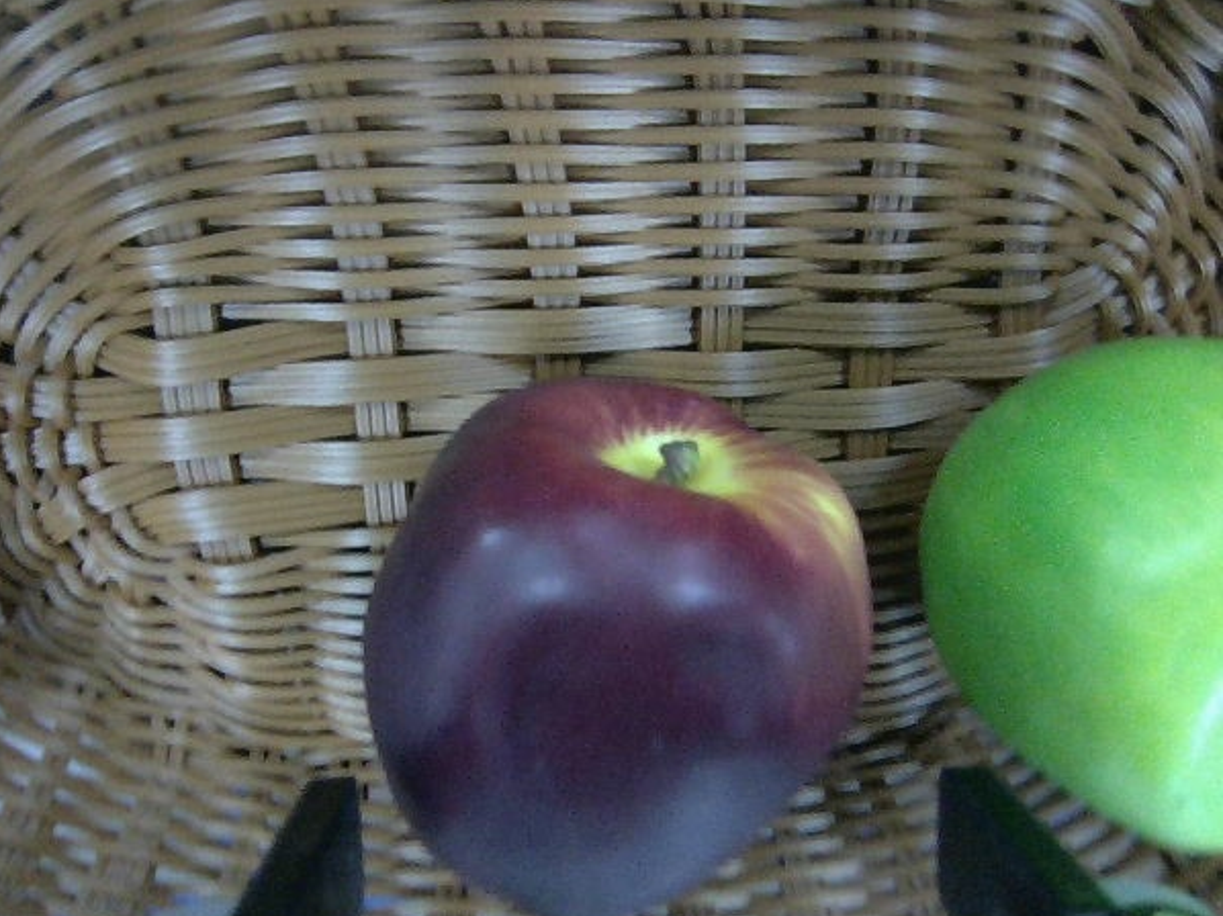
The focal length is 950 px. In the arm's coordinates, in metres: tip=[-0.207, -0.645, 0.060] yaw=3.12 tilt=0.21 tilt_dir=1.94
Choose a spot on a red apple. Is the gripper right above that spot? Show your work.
Red apple: at (620, 626)
Spot straight below the gripper: (642, 794)
Error right in the picture ≈ -0.007 m
Error up in the picture ≈ 0.044 m
Picture right, in the arm's axes = (cos(yaw), sin(yaw)) = (cos(3.12), sin(3.12)) = (-1.000, 0.022)
Picture up, in the arm's axes = (-sin(yaw), cos(yaw)) = (-0.022, -1.000)
Move = error right * picture right + error up * picture up = -0.007 * (-1.000, 0.022) + 0.044 * (-0.022, -1.000) = (0.006, -0.044) m
New position = tip + move = (-0.207, -0.645) + (0.006, -0.044) = (-0.201, -0.689) m
Distance to move = sqrt(0.006^2 + (-0.044)^2) = 0.044 m
Lined up (within 0.02 m)? 0.044 >= 0.02, so no
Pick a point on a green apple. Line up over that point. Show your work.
Green apple: at (1070, 542)
Spot straight below the gripper: (642, 794)
Error right in the picture ≈ 0.064 m
Error up in the picture ≈ 0.045 m
Picture right, in the arm's axes = (cos(yaw), sin(yaw)) = (cos(3.12), sin(3.12)) = (-1.000, 0.022)
Picture up, in the arm's axes = (-sin(yaw), cos(yaw)) = (-0.022, -1.000)
Move = error right * picture right + error up * picture up = 0.064 * (-1.000, 0.022) + 0.045 * (-0.022, -1.000) = (-0.065, -0.044) m
New position = tip + move = (-0.207, -0.645) + (-0.065, -0.044) = (-0.272, -0.689) m
Distance to move = sqrt((-0.065)^2 + (-0.044)^2) = 0.078 m
Lined up before moving (within 0.02 m)? 0.078 >= 0.02, so no
